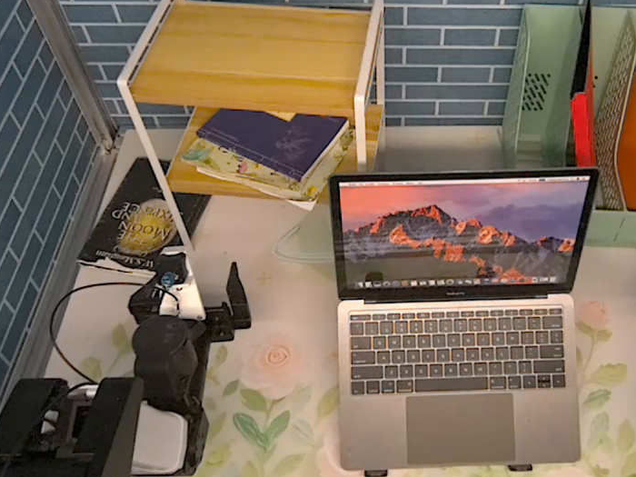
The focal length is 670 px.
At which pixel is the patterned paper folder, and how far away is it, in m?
(623, 55), 1.060 m
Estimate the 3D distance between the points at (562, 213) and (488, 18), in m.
0.426
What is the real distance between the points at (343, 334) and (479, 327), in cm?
17.5
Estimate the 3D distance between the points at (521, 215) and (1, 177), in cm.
72.3
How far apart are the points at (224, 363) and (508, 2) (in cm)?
69.3
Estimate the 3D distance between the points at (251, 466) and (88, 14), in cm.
74.2
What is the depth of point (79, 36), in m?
1.113
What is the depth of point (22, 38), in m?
1.011
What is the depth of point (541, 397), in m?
0.853
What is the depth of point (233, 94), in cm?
80.9
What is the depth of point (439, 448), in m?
0.844
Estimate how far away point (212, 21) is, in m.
0.905
